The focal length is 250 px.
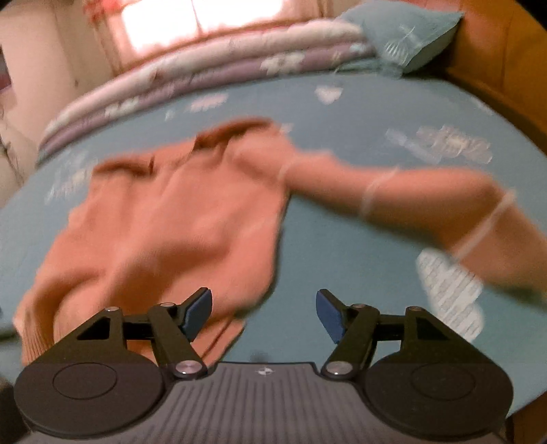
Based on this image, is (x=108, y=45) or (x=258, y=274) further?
(x=108, y=45)

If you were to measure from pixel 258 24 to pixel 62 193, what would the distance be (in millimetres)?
2145

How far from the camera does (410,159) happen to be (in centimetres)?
35.1

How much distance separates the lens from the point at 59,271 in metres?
0.24

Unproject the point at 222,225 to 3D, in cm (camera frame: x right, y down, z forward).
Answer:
(-4.7, -1.1, 28.4)

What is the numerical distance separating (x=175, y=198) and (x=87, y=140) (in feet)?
3.25

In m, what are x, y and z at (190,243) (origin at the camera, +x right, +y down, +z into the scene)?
(-0.071, 0.008, 0.239)

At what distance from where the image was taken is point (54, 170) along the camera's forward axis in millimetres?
754

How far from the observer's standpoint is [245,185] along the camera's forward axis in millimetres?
361

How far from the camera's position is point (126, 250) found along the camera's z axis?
0.715 ft

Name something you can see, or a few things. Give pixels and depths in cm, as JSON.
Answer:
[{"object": "outstretched sleeve", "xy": [410, 202], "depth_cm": 22.5}]

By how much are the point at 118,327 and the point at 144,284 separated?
148mm

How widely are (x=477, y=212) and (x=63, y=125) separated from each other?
154.0 cm

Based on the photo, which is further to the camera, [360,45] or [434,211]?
[360,45]

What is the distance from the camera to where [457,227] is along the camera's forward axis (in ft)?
0.68

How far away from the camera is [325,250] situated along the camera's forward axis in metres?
0.27

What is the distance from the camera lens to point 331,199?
29.0 centimetres

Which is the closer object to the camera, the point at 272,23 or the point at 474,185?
the point at 474,185
